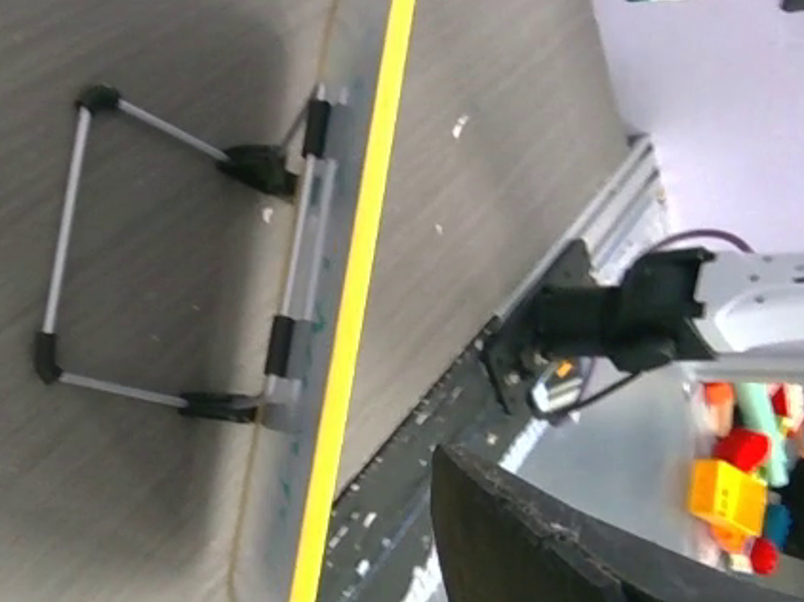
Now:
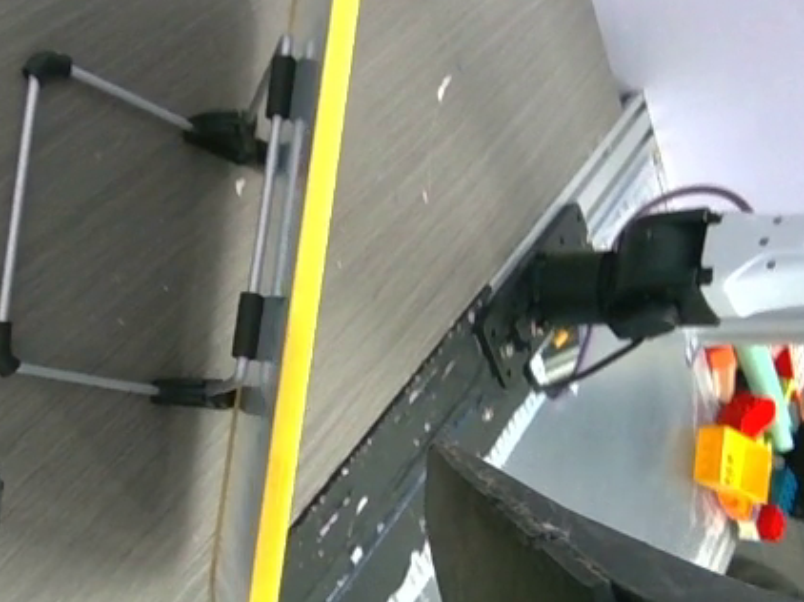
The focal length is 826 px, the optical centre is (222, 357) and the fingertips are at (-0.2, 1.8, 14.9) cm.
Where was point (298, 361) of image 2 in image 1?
[342, 375]
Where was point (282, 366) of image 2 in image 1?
[327, 380]
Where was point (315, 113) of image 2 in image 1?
[359, 156]
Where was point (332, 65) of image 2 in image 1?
[380, 115]
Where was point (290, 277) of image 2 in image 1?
[333, 303]
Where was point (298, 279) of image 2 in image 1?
[345, 304]
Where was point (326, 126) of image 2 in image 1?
[373, 170]
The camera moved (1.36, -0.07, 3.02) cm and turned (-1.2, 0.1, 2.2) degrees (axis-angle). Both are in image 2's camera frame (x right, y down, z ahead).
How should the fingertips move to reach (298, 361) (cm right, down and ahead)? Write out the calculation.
In image 1: (342, 375)
Lens distortion: small
With the camera's turn undone = (342, 375) rotated by (1.2, -0.1, -2.2) degrees = (341, 353)
Shift in x = 341 - 298 = 43 px
Pixels from centre = 341 - 222 = 119 px
Depth = (focal length * move right - pixels from centre * move ahead) / shift = (826 * 1.36 - 119 * 3.02) / 43 = (1123.36 - 359.38) / 43 = 763.98 / 43 = 17.8 cm
Right of the camera = (x - centre x) * depth / focal length = (298 - 222) * 17.8 / 826 = 1.6 cm
Down from the camera = (y - centre y) * depth / focal length = (361 - 357) * 17.8 / 826 = 0.1 cm
From the fingertips = (right, down, depth) - fingertips = (1.6, 0.1, 17.8) - (-0.2, 1.8, 14.9) = (1.8, -1.7, 2.9) cm
Between the fingers? no
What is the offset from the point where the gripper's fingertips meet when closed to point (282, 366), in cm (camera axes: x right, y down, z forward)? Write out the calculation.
In image 1: (327, 380)
Lens distortion: small
With the camera's turn undone = (327, 380) rotated by (1.2, -0.1, -2.2) degrees = (326, 359)
Shift in x = 326 - 282 = 44 px
Pixels from centre = 326 - 222 = 104 px
Depth = (focal length * move right - pixels from centre * move ahead) / shift = (826 * 1.36 - 104 * 3.02) / 44 = (1123.36 - 314.08) / 44 = 809.28 / 44 = 18.4 cm
Right of the camera = (x - centre x) * depth / focal length = (282 - 222) * 18.4 / 826 = 1.3 cm
Down from the camera = (y - centre y) * depth / focal length = (366 - 357) * 18.4 / 826 = 0.2 cm
From the fingertips = (right, down, depth) - fingertips = (1.3, 0.2, 18.4) - (-0.2, 1.8, 14.9) = (1.5, -1.6, 3.5) cm
Between the fingers? no
